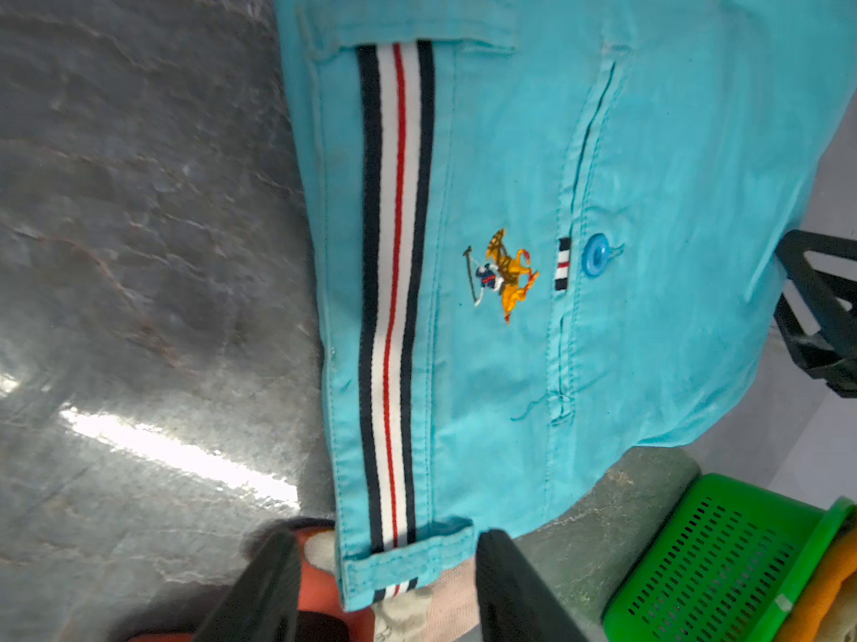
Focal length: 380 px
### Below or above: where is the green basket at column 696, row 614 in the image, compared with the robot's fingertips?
Below

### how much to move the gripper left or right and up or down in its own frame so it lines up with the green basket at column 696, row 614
Right 27.3 centimeters, down 26.1 centimeters

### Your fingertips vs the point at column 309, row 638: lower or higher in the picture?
Higher

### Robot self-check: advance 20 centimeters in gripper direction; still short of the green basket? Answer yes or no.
No

